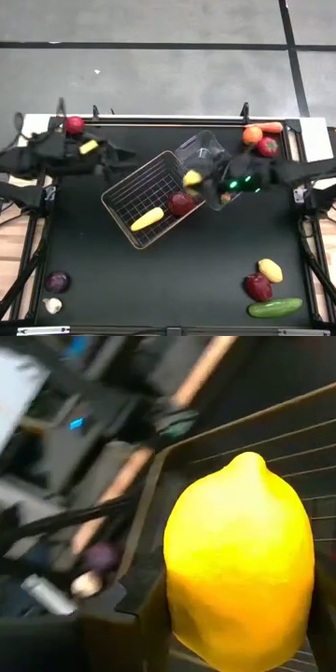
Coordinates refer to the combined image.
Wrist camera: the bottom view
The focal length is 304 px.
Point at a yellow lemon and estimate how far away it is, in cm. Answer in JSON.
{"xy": [241, 560], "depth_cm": 7.7}
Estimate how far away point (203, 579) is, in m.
0.08
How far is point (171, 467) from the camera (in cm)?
39.5
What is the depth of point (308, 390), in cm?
44.1
